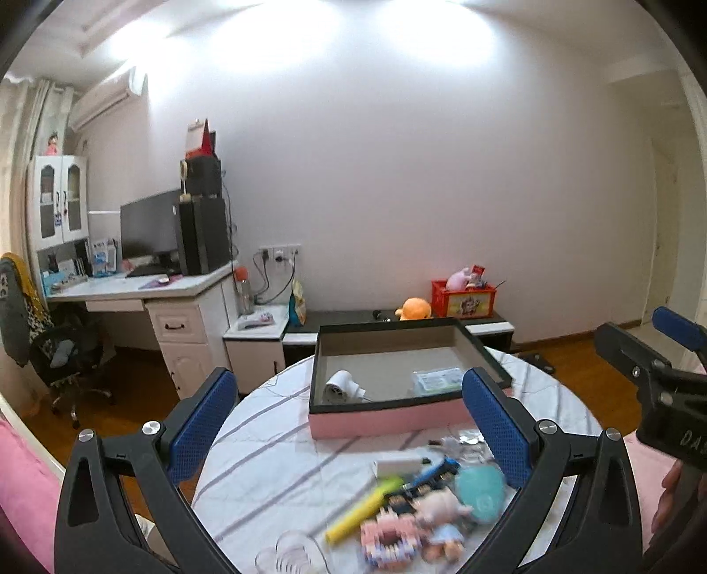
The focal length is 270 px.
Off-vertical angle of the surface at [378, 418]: 4°
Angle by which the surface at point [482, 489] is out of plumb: 85°
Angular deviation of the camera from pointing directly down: 72°
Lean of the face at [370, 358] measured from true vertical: 87°
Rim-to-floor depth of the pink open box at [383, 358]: 5 cm
